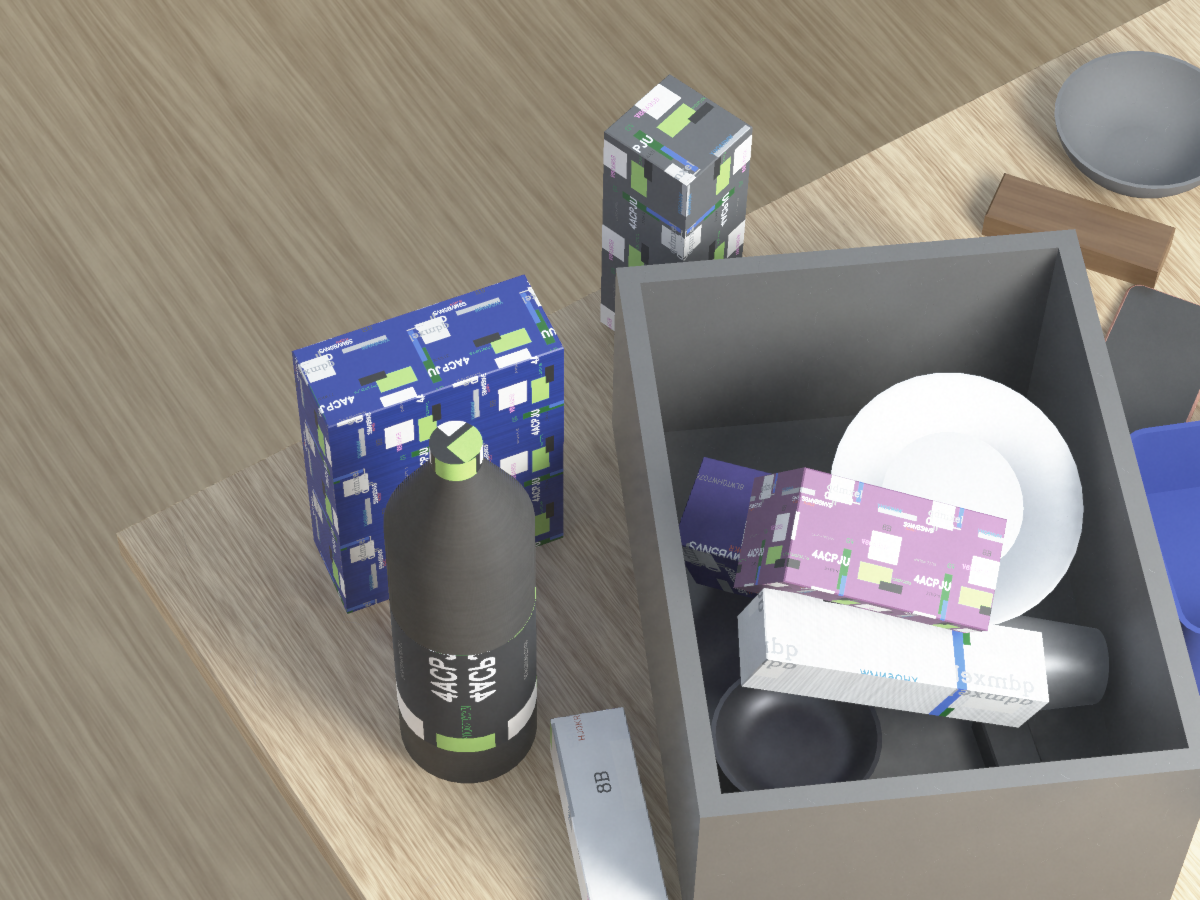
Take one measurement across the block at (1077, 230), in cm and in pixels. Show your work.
Actual span: about 13.0 cm
Opposite edges: (990, 203), (1165, 259)
Apparent span = sqrt((1165 - 990)^2 + (259 - 203)^2) = 184 px
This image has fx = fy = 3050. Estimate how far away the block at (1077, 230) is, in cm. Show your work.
Depth = focal length * actual span / apparent span = 3050 * 13.0 / 184 = 215.5 cm
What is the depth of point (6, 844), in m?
2.88
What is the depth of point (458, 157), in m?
3.38
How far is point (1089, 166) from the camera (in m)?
2.18
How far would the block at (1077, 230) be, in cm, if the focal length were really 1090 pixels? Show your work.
Depth = focal length * actual span / apparent span = 1090 * 13.0 / 184 = 77.0 cm
